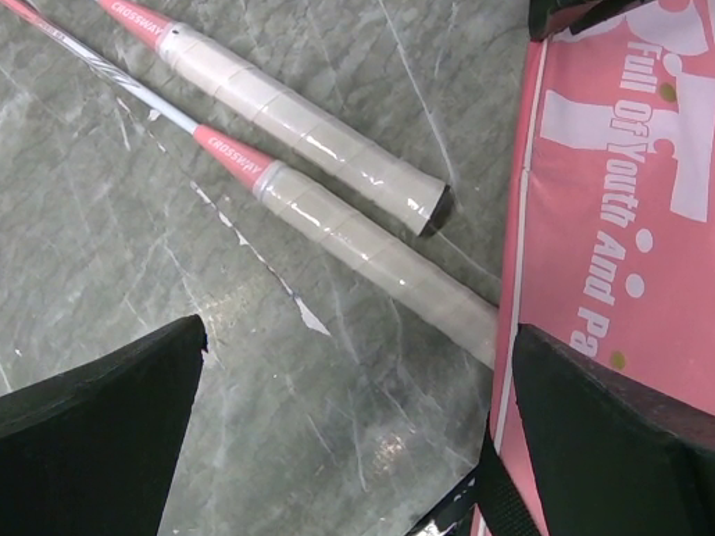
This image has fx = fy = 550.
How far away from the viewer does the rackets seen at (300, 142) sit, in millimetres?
274 mm
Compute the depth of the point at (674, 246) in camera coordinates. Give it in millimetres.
266 mm
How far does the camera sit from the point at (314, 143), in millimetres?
273 mm
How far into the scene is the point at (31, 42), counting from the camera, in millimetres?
300 mm
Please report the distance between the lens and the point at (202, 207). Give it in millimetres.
292 mm
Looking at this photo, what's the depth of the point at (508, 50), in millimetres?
301 mm
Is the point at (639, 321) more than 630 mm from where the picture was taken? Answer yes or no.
no
